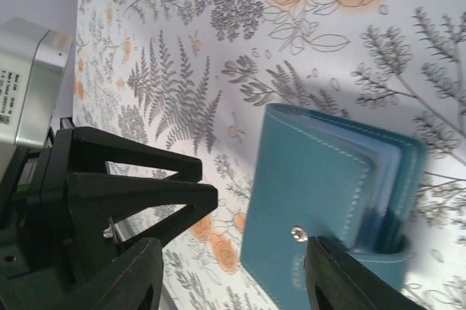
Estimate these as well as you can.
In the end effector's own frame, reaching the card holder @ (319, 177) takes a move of 1.4 in to the right, 0.1 in up and 1.7 in forward.
